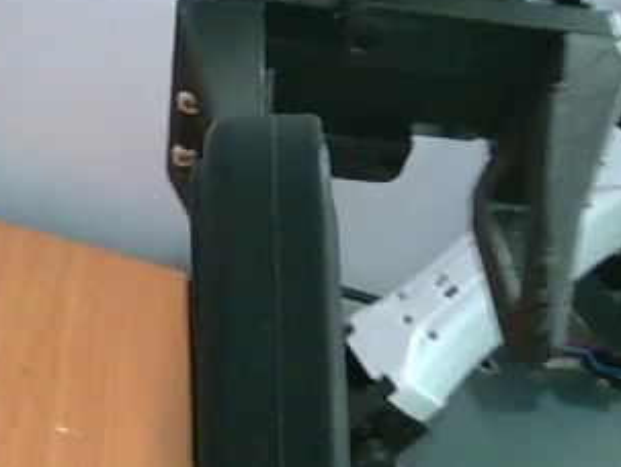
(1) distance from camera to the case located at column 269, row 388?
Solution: 6.5 cm
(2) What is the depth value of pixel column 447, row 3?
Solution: 19.9 cm
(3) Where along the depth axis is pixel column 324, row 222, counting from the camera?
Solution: 7.2 cm
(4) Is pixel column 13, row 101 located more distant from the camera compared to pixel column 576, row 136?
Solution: yes
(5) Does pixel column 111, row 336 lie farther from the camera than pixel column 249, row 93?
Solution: yes
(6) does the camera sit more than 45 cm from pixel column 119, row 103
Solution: yes
